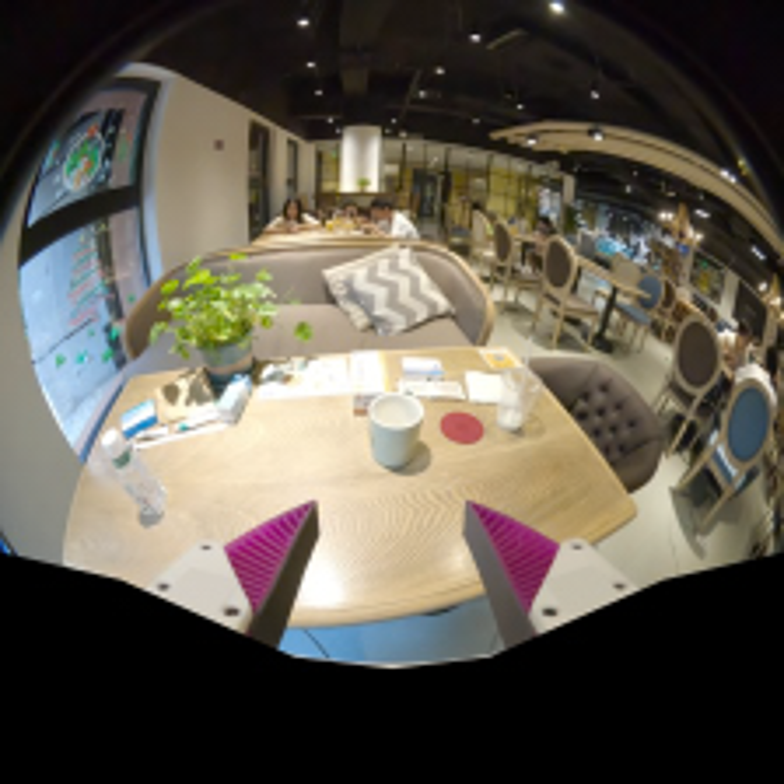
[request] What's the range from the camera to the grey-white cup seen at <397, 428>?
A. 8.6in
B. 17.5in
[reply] B
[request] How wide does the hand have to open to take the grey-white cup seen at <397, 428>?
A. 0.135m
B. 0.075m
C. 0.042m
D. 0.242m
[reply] B
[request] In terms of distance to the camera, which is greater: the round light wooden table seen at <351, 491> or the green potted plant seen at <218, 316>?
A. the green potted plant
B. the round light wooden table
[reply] A
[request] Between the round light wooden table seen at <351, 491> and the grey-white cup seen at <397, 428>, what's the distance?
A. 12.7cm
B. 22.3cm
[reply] A
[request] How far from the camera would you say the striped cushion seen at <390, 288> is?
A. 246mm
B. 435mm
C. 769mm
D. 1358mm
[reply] D
